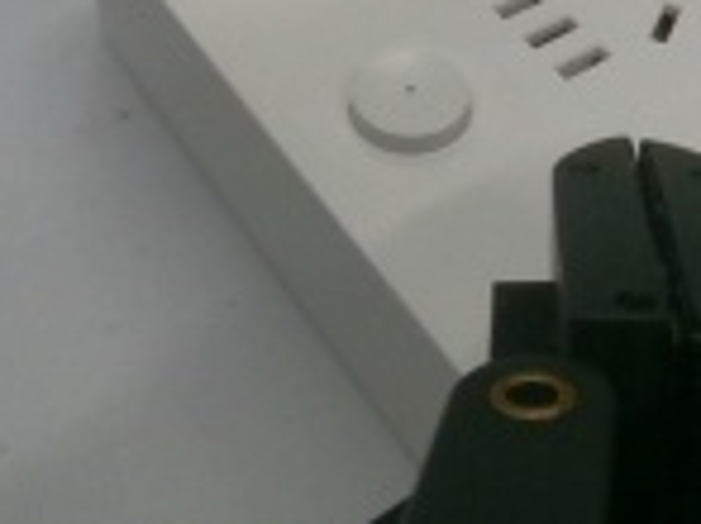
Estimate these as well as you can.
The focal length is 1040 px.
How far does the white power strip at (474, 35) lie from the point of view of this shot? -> 0.129 m.
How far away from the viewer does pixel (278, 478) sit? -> Maybe 0.131 m.
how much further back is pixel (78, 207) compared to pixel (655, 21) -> Something like 0.024 m.
